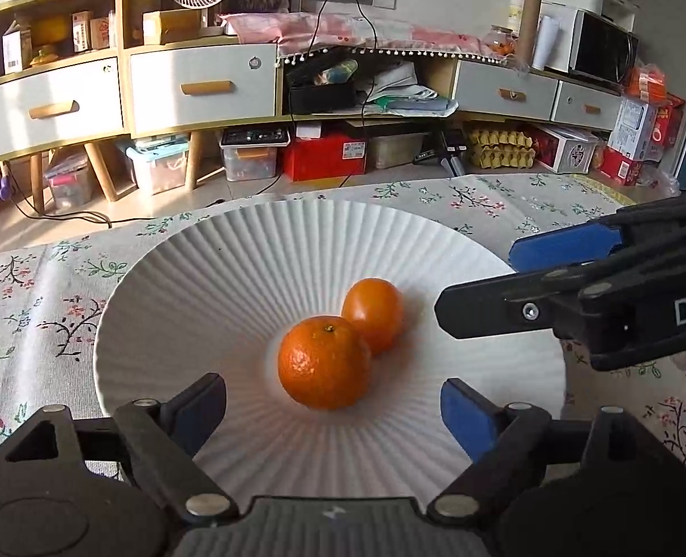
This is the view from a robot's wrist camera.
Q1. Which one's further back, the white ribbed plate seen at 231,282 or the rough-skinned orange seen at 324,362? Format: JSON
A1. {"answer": "white ribbed plate"}

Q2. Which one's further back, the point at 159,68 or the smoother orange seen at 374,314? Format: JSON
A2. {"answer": "point at 159,68"}

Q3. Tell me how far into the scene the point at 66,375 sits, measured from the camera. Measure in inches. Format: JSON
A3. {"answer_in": 6.9}

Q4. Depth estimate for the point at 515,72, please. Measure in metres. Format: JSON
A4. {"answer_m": 1.172}

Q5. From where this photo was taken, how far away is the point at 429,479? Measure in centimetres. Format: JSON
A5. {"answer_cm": 13.3}

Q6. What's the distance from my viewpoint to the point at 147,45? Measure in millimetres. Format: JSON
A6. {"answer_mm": 801}

